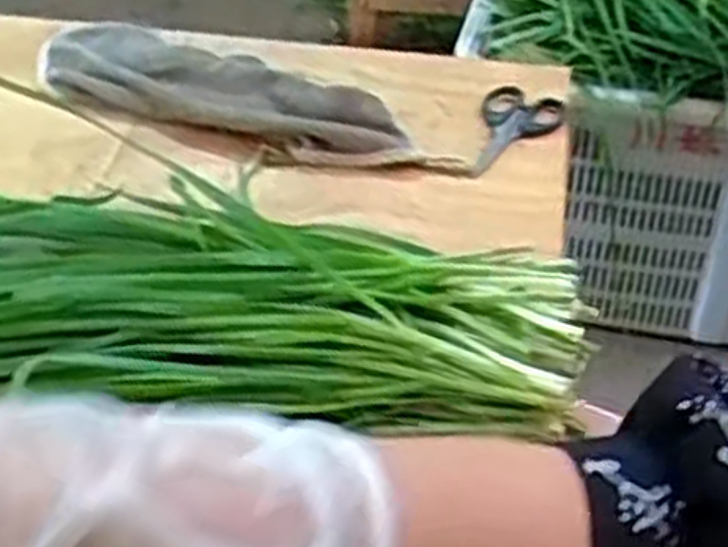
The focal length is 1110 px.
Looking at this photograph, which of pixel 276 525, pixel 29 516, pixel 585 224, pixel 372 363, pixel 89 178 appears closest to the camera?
pixel 29 516

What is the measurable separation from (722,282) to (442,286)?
968 millimetres

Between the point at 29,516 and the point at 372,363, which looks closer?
the point at 29,516

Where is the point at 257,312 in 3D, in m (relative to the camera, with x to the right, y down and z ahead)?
(-0.049, 0.018, 0.524)

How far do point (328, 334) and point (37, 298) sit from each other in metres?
0.144

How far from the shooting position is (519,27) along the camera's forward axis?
1303 millimetres

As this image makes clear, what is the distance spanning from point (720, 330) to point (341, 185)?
0.857 m

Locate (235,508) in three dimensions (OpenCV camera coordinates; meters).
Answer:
(-0.022, 0.040, 0.194)

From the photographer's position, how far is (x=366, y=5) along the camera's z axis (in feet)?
6.913

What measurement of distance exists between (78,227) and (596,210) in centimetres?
85.4

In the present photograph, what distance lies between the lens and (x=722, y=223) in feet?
4.376

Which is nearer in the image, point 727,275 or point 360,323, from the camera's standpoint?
point 360,323

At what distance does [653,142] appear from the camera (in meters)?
1.262

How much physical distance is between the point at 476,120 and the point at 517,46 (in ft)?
1.622

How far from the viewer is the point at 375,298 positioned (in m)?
0.521

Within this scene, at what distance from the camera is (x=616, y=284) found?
4.646ft

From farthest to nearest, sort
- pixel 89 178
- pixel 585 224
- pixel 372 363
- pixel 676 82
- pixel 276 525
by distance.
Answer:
pixel 585 224
pixel 676 82
pixel 89 178
pixel 372 363
pixel 276 525

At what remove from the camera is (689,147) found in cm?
125.9

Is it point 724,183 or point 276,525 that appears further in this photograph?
point 724,183

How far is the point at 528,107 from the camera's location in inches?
33.51

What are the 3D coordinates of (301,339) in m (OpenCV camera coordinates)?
(-0.028, 0.031, 0.518)

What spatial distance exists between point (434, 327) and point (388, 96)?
37.3 cm

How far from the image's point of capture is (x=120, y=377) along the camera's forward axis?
507mm
